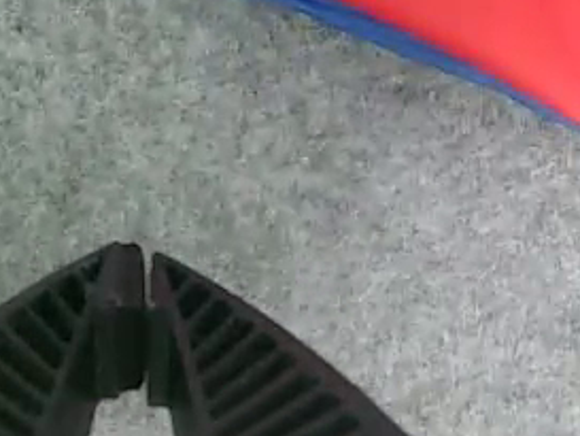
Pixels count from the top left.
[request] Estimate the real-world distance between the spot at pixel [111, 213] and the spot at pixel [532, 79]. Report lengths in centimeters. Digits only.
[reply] 11
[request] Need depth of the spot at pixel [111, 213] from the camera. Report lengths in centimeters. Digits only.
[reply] 26
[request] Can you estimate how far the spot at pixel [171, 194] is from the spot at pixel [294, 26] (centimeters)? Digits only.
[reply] 6
